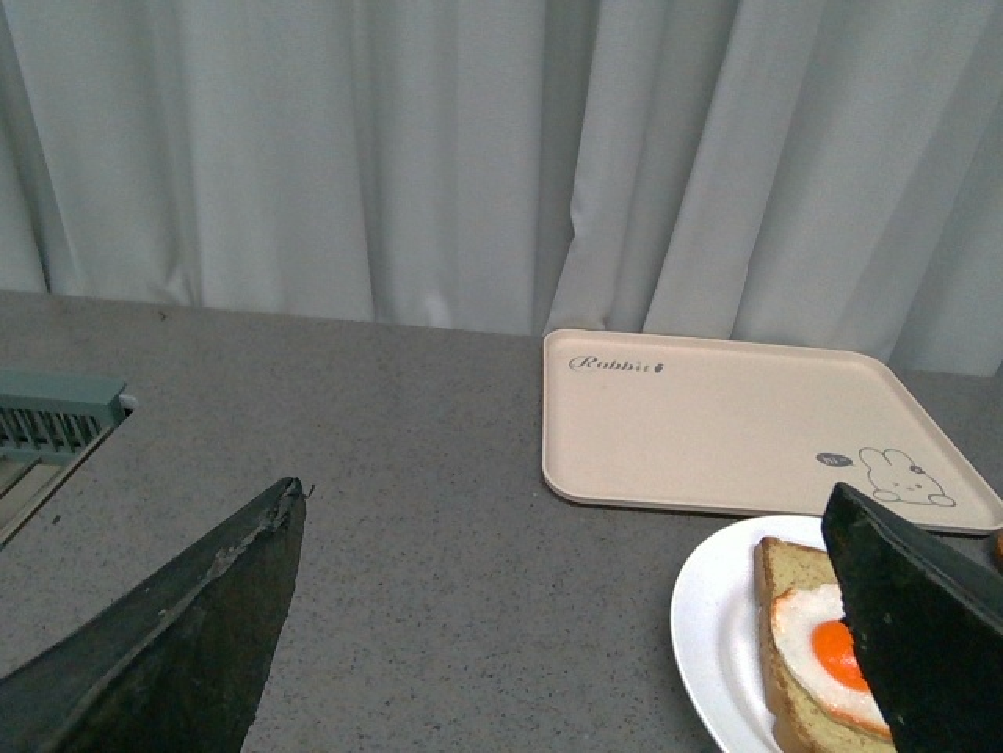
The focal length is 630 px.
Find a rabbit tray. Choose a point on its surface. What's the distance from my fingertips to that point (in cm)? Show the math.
Where the fingertips would meet: at (555, 517), depth ≈ 10.2 cm
Rabbit tray: at (721, 414), depth ≈ 60.0 cm
Ahead = object depth - fingertip depth = 60.0 - 10.2 = 49.8 cm
Right of the fingertips ≈ 20.3 cm
Down from the fingertips ≈ 0.6 cm
Straight-line distance = sqrt(ahead^2 + right^2 + down^2) = sqrt(49.8^2 + 20.3^2 + 0.6^2) = 53.8 cm
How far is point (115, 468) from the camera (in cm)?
49.2
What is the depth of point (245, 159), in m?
0.618
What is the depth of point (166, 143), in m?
0.631
